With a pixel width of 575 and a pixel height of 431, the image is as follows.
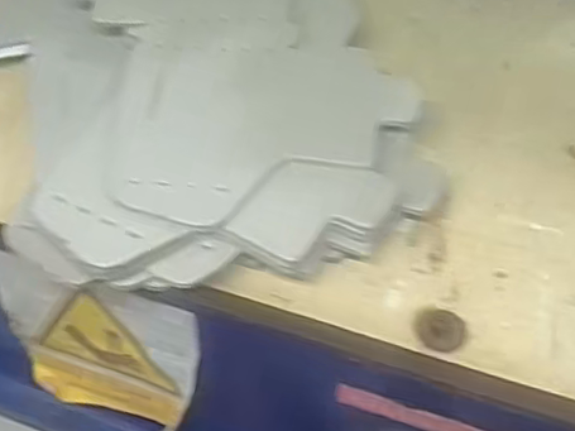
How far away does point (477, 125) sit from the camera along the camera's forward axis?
1.519 feet

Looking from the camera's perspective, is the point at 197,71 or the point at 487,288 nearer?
the point at 487,288

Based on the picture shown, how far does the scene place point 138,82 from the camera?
432 mm

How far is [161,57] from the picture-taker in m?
0.45

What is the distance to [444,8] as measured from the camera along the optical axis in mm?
528

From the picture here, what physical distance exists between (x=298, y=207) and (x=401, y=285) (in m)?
0.06

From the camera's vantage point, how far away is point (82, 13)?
484 mm

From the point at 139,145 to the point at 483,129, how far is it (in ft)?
0.65

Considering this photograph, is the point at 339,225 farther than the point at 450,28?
No

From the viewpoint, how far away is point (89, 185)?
1.251 feet

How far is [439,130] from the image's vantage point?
45.7cm

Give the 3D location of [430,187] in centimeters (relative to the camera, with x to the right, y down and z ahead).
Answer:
(7.4, -1.5, 41.7)

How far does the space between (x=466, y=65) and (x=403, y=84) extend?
0.249ft

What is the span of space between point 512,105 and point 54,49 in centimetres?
28.1

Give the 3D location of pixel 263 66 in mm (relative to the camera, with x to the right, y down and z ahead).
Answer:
(-14, -87, 447)

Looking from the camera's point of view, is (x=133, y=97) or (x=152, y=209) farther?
(x=133, y=97)

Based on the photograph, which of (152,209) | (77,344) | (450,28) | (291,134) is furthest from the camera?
(450,28)

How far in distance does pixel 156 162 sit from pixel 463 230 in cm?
16.3

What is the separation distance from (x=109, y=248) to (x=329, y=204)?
110 mm

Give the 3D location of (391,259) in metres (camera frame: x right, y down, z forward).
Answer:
(0.052, 0.022, 0.403)

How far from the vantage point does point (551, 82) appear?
48.7 centimetres

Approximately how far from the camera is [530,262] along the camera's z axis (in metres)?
0.40

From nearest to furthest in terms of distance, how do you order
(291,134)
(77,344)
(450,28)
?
(291,134)
(77,344)
(450,28)
